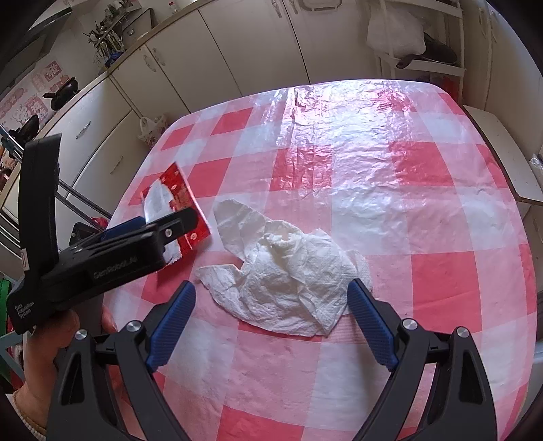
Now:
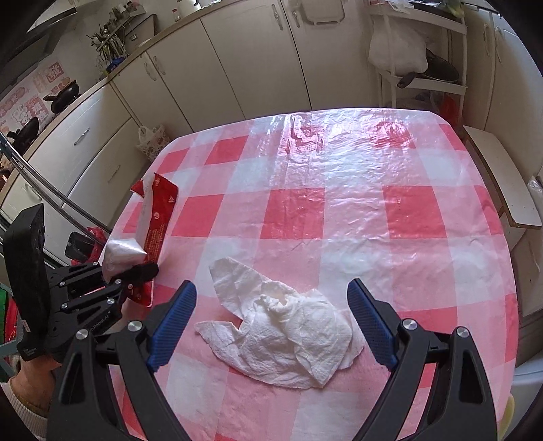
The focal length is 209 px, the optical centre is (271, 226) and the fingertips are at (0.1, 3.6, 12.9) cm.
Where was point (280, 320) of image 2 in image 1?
[283, 256]
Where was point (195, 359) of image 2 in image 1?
[202, 319]
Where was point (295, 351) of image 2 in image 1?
[298, 291]
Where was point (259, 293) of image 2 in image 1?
[262, 234]
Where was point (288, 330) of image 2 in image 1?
[291, 268]
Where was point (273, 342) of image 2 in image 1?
[275, 281]
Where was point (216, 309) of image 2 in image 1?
[219, 253]
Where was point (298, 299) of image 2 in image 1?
[301, 236]
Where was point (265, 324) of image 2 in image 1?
[267, 261]
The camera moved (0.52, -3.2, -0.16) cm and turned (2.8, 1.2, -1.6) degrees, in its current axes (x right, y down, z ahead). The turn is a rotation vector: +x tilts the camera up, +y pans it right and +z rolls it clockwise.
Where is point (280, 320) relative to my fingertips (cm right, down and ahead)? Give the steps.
Match in image 1: (283, 256)
Lens distortion: too large to triangulate
Depth ≈ 12.6 cm
Right of the camera ≈ 0.6 cm
Down from the camera ≈ 6.1 cm
Offset = (right, down, depth) − fingertips = (0.6, 6.1, 12.6) − (0.1, 3.6, 12.9) = (0.5, 2.5, -0.3) cm
Between the fingers? no
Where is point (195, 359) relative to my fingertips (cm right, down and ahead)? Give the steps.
Match in image 1: (202, 319)
Lens distortion: too large to triangulate
Depth ≈ 13.3 cm
Right of the camera ≈ -6.0 cm
Down from the camera ≈ 10.5 cm
Offset = (right, down, depth) − fingertips = (-6.0, 10.5, 13.3) − (0.1, 3.6, 12.9) = (-6.1, 6.9, 0.4) cm
Between the fingers? no
